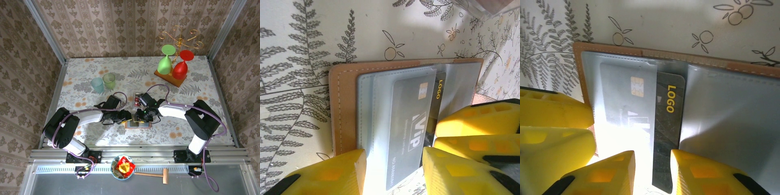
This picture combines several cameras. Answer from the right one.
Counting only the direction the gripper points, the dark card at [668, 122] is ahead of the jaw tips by 0.005 meters.
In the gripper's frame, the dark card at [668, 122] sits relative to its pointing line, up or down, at 0.021 meters up.
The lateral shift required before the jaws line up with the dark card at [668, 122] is 0.009 meters right.
